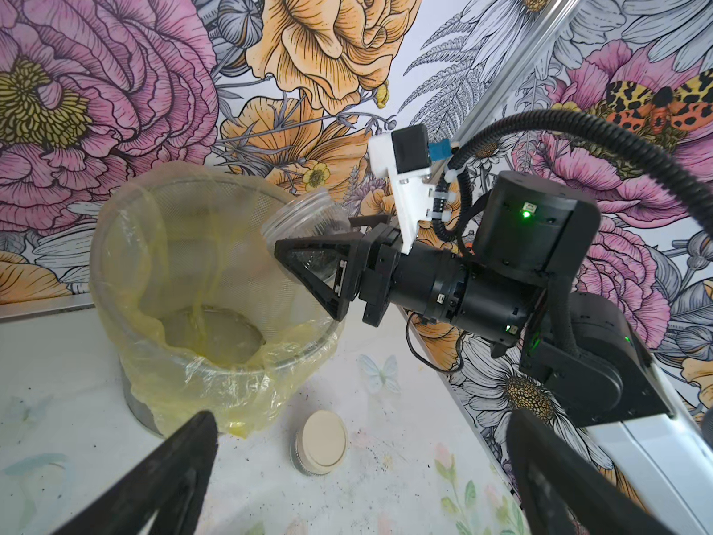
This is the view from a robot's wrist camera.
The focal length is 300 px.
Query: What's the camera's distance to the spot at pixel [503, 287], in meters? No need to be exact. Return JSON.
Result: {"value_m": 0.23}
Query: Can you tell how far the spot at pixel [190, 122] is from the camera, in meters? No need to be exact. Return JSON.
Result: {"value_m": 0.40}
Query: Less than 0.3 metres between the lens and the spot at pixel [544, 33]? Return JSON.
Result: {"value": false}
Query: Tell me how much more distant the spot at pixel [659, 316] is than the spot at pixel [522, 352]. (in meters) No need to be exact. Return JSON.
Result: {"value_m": 0.28}
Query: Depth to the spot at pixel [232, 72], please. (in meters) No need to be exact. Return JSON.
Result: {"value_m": 0.38}
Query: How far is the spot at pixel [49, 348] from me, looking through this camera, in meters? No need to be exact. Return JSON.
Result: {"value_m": 0.44}
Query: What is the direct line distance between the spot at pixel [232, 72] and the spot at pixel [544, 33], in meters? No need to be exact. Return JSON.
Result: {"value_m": 0.60}
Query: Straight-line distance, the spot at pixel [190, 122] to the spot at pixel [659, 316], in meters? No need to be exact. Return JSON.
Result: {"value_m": 0.79}
